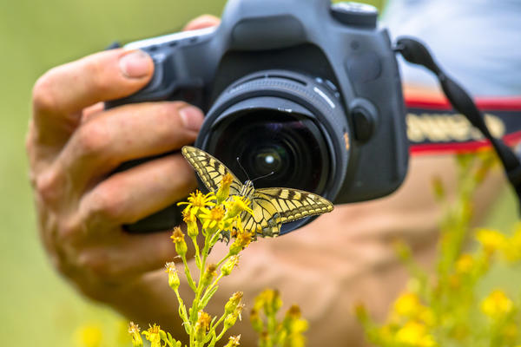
Input: How far away does the lens front glass seen at 273,149 sit from the point where this was shot in millimetres? Digits only.
Output: 459
Input: Depth estimate for the butterfly seen at 260,198, please. (in millimetres) Digits only.
Output: 413
Input: I need to know: is the camera lens seen at 280,133 over 890 mm from the camera? (Y/N)
Output: N
Input: Depth of the spot at pixel 72,177 from the viewer in millimetres? Digits only.
Output: 605
